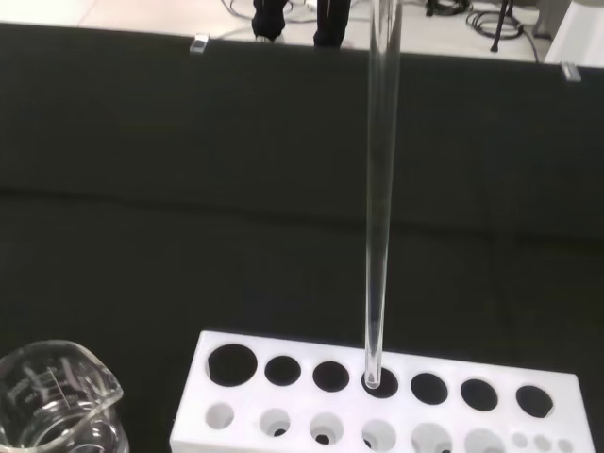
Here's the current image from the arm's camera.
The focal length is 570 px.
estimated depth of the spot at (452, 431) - 32 centimetres.
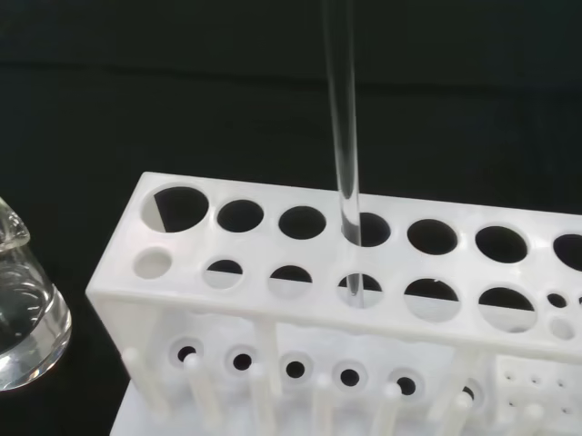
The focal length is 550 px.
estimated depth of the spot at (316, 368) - 29 centimetres.
